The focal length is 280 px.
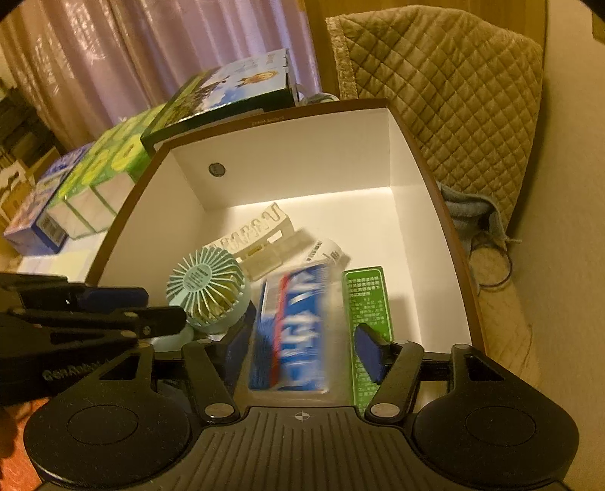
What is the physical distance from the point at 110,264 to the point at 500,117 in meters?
0.625

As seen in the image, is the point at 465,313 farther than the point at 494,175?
No

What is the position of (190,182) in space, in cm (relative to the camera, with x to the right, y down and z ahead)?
(-13.6, -9.7, 31.9)

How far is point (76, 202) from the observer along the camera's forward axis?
352mm

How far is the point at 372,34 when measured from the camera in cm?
32.8

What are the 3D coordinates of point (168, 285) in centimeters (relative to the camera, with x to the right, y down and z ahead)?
(-10.6, 1.9, 20.8)

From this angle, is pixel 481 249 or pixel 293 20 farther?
pixel 293 20

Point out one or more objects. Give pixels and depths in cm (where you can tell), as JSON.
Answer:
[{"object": "green printed carton", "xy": [365, 302], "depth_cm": 18.2}, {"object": "blue-and-white packet", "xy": [294, 332]}]

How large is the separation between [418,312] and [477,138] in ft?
1.395

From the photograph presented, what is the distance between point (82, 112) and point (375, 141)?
1.831 meters

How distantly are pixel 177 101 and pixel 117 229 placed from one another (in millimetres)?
256

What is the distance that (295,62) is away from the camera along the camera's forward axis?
109.8cm

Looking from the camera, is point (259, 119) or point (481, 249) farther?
point (481, 249)

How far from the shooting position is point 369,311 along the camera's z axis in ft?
0.585

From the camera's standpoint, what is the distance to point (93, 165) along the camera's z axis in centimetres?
37.6

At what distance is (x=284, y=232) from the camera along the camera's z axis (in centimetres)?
26.8

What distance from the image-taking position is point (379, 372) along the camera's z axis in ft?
0.308

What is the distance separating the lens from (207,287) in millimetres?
196
